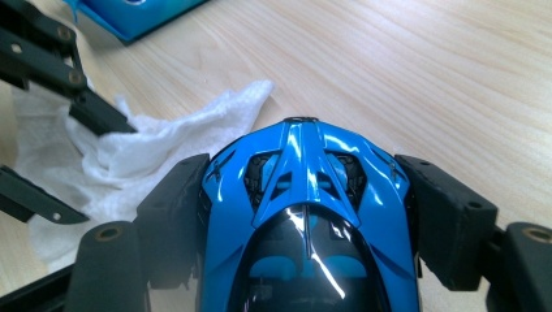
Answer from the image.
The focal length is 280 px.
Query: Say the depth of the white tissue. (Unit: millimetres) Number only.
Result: 141
